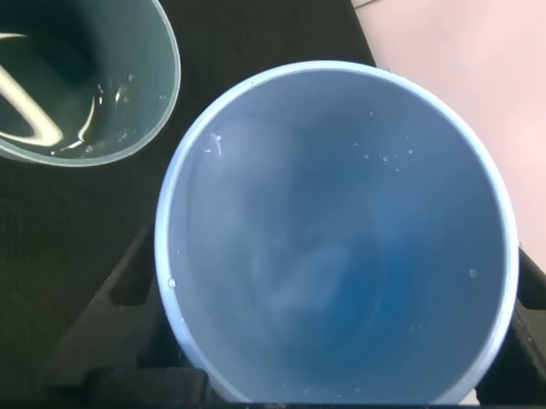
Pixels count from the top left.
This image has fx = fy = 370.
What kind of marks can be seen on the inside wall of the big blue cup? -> Its smooth inside wall is dotted with a few small, clear droplets or specks.
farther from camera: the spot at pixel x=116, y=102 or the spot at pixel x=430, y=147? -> The spot at pixel x=116, y=102.
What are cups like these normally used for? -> They are normally used for holding drinks.
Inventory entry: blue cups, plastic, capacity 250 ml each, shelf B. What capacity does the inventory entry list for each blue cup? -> The entry lists a capacity of 250 ml for each blue cup.
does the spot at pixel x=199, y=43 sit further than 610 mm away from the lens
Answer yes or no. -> No.
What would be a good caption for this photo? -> A blue cup and a darker green-grey cup seen from above on a dark surface.
